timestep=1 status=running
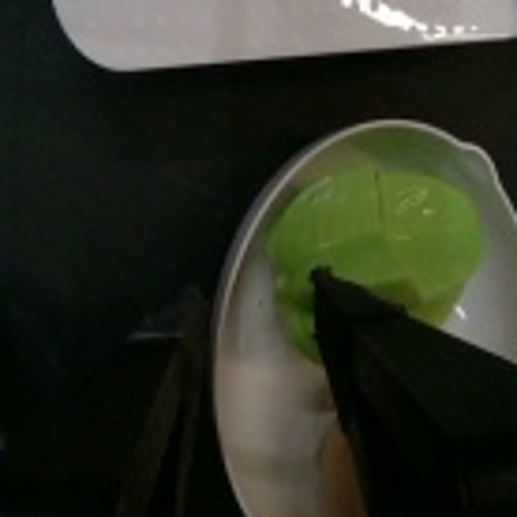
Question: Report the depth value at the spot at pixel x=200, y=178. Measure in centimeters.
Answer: 19.2 centimeters.

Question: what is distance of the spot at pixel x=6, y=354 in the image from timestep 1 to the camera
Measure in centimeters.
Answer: 18.2 centimeters.

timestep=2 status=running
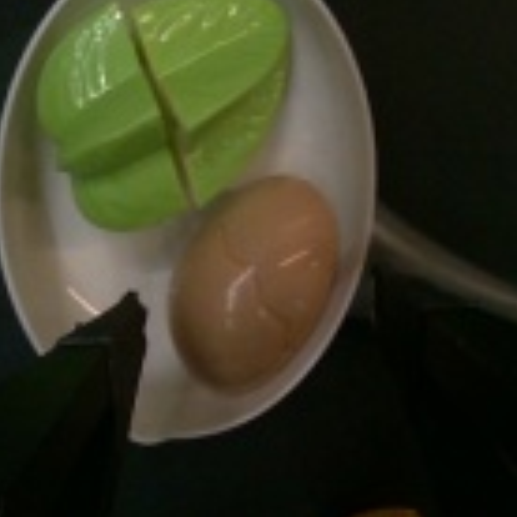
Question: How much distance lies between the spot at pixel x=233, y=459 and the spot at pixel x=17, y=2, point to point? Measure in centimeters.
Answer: 14.2 centimeters.

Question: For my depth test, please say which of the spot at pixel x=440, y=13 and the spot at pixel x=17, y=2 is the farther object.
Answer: The spot at pixel x=440, y=13.

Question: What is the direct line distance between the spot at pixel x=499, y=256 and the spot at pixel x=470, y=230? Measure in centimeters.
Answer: 1.7 centimeters.

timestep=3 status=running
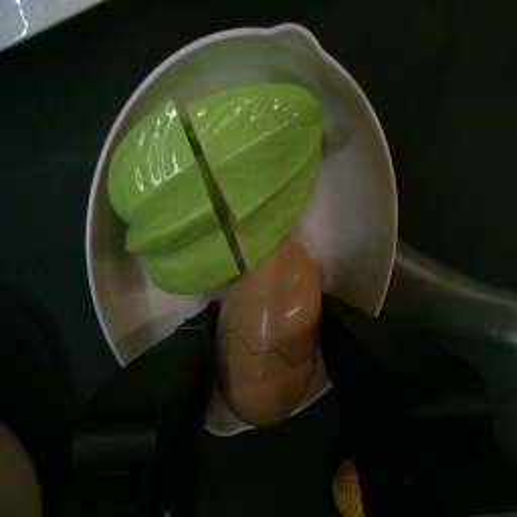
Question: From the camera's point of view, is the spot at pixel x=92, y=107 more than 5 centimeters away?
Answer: Yep.

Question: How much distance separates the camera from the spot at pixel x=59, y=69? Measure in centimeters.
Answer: 11.0 centimeters.

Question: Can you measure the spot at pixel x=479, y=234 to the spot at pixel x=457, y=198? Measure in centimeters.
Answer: 2.2 centimeters.

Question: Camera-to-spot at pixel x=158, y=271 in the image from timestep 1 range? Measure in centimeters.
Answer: 19.1 centimeters.

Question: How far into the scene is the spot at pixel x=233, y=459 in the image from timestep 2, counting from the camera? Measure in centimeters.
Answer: 22.7 centimeters.

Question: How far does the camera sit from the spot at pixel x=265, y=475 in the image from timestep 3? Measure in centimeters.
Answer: 18.3 centimeters.

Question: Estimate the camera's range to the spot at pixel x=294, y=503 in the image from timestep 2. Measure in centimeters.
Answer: 23.6 centimeters.

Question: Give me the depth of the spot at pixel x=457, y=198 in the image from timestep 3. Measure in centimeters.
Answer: 15.0 centimeters.

